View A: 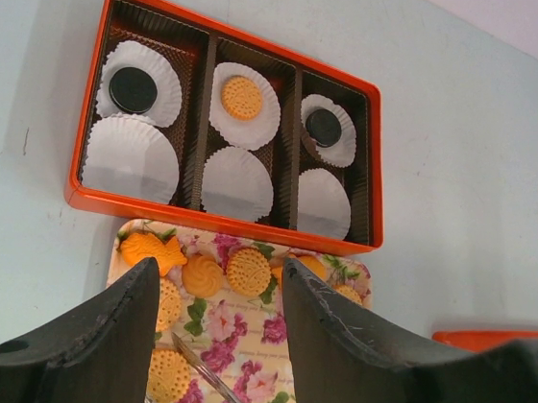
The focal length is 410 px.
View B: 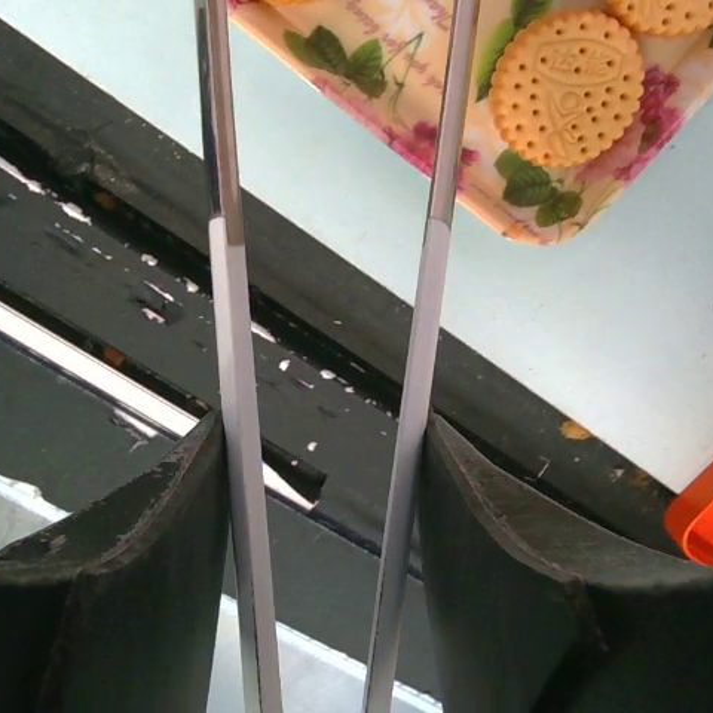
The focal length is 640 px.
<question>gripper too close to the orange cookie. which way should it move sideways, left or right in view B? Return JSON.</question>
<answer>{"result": "left"}</answer>
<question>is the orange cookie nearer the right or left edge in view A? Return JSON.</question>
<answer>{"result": "left"}</answer>
